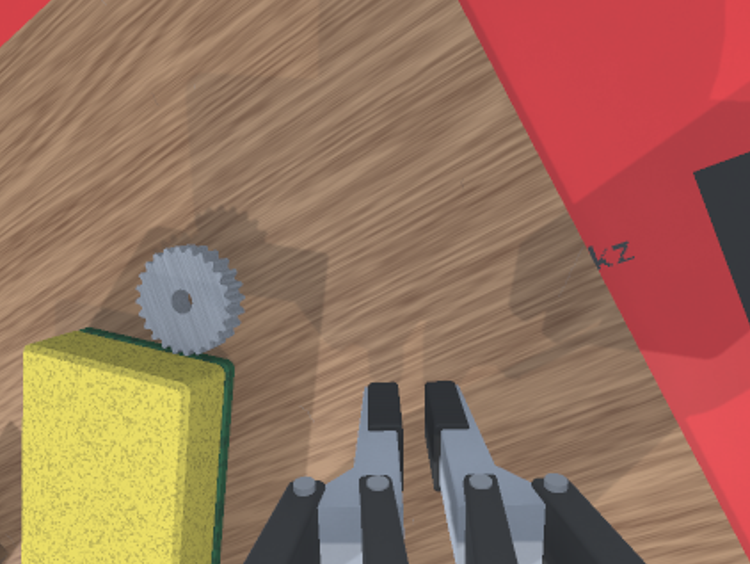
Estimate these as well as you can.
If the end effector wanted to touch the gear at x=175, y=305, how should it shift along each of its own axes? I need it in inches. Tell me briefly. Approximately 3.3 inches left, 0.7 inches up and 1.8 inches forward.
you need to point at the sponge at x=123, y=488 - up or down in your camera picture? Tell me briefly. I'd say down.
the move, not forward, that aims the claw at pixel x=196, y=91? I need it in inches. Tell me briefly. 3.0 inches left and 3.7 inches up to line up with pixel x=196, y=91.
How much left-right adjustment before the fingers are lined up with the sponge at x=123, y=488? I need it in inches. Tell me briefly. Probably 3.9 inches left.
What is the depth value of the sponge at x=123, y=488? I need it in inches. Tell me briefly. The sponge at x=123, y=488 sits about 7.7 inches away.
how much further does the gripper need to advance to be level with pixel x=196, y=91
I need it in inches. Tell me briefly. About 2.3 inches, forward only.
